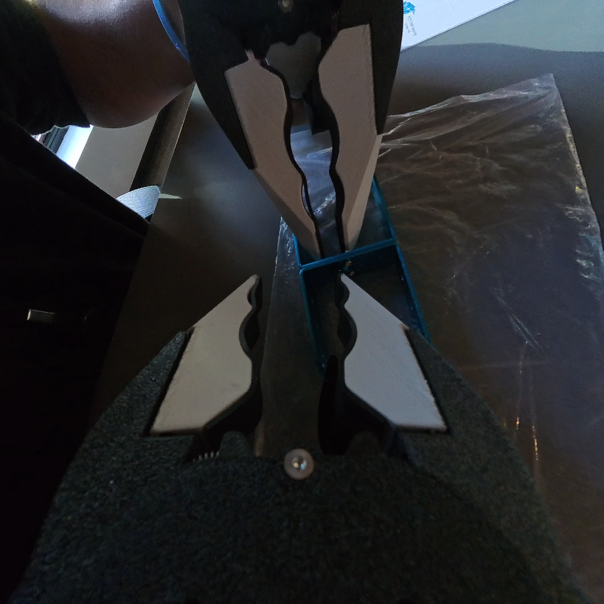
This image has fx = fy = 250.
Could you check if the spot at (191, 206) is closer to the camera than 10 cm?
no
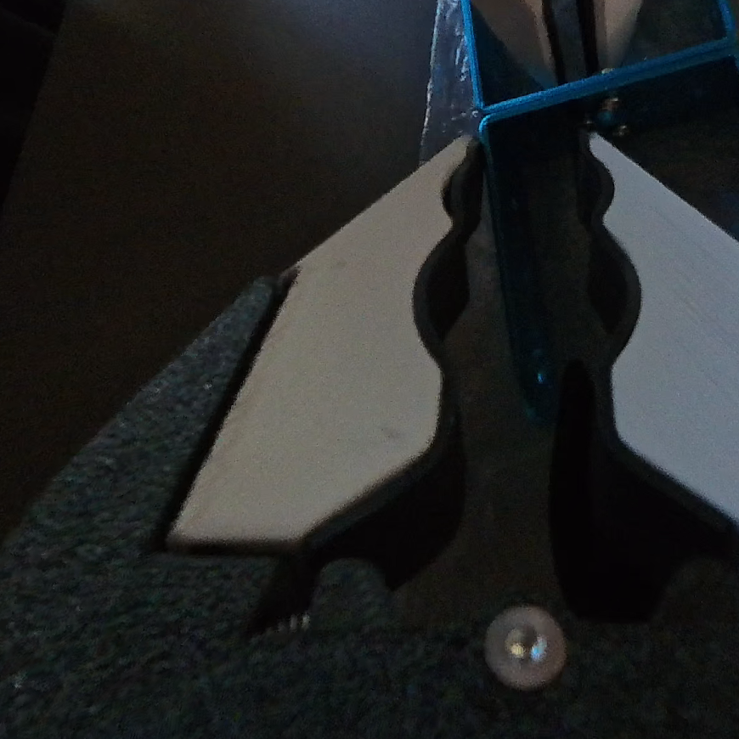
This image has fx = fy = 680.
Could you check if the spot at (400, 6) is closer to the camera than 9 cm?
no
